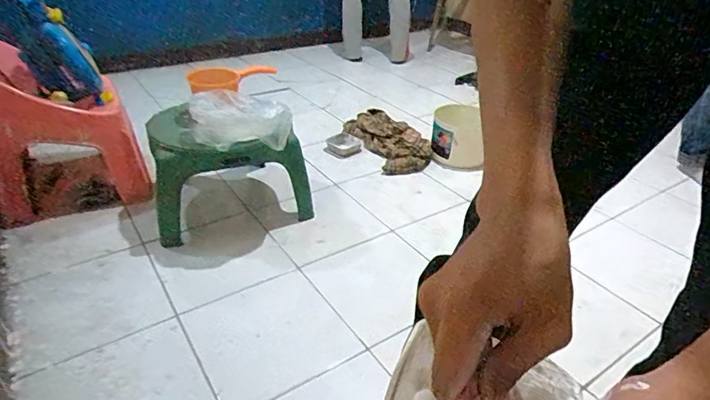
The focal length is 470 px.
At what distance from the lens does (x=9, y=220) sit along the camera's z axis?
46.68 inches

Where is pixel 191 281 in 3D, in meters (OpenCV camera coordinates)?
(-0.368, 0.184, 1.054)

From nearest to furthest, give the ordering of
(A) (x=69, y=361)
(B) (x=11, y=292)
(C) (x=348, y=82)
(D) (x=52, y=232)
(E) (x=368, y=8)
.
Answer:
(A) (x=69, y=361) < (B) (x=11, y=292) < (D) (x=52, y=232) < (C) (x=348, y=82) < (E) (x=368, y=8)

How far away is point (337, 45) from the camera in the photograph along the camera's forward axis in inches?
96.05

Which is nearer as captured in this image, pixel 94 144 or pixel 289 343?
pixel 289 343

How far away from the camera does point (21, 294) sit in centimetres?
100.2

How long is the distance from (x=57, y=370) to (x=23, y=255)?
15.06 inches

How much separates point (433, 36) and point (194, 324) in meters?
2.314

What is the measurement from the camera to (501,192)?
11.51 inches

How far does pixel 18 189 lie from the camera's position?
46.21 inches

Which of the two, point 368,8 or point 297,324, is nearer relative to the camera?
point 297,324

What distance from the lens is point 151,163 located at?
1.426 metres

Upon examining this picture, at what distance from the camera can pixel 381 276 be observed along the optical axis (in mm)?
1213

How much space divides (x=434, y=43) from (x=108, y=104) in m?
2.012

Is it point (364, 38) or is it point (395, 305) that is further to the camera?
point (364, 38)

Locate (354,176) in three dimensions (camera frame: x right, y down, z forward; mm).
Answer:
(-1, -72, 1462)

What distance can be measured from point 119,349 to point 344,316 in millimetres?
484

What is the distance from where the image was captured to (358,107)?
2247 millimetres

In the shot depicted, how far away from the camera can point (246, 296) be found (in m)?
1.041

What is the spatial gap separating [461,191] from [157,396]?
97.8 centimetres

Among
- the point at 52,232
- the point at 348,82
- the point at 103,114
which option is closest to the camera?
the point at 103,114

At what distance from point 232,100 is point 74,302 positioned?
57.3 centimetres

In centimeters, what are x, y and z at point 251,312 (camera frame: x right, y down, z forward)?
(-22.5, 24.4, 102.3)
